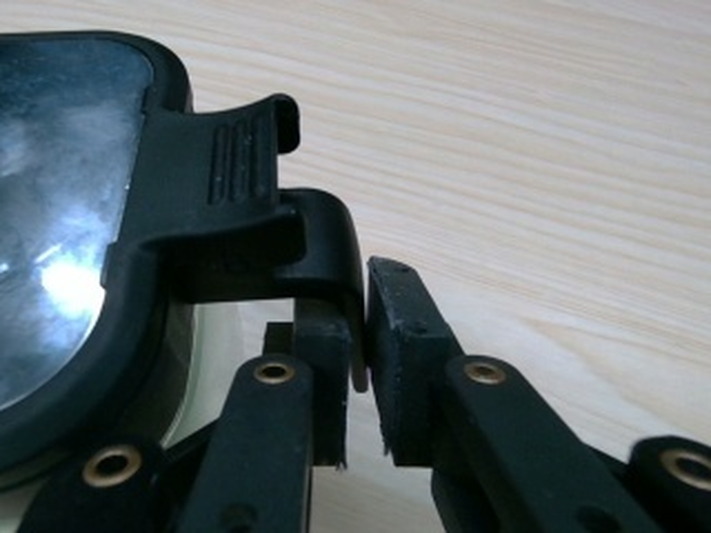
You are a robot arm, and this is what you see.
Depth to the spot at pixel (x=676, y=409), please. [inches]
6.3 inches
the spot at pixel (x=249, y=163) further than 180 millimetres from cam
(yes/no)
No
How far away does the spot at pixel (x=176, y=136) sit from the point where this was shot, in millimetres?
85 millimetres
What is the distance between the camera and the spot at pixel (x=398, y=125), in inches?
8.8 inches
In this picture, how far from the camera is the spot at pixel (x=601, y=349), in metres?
0.170 metres
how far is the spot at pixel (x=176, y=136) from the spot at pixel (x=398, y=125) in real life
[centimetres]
15.3 centimetres
